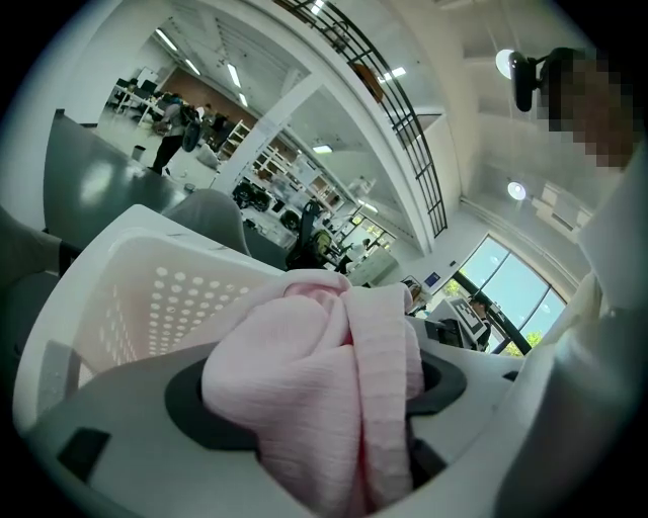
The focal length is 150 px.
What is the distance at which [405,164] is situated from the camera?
7.853 feet

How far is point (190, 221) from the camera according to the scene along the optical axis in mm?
570

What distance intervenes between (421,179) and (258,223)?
3776 mm

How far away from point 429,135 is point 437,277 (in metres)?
3.984

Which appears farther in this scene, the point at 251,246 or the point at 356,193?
the point at 356,193

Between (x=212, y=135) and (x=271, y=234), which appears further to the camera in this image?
(x=212, y=135)

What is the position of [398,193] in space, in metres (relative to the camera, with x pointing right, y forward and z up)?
(1.582, 2.846, 1.404)

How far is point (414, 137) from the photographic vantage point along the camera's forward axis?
2336 millimetres

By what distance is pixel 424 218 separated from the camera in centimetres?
348.2

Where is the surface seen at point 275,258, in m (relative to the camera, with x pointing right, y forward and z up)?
(-0.716, 2.306, 0.040)

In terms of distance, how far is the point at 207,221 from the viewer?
63.3cm

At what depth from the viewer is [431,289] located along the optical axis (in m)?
4.158

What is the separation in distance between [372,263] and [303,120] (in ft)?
16.054

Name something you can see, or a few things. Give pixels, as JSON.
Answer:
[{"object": "pink cloth", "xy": [324, 394]}, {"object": "basket wall", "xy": [162, 303]}]

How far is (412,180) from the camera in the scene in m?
2.669

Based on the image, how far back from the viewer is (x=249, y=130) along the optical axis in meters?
4.656

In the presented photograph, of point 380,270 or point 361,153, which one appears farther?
point 380,270

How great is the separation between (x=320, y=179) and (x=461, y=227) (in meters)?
5.057
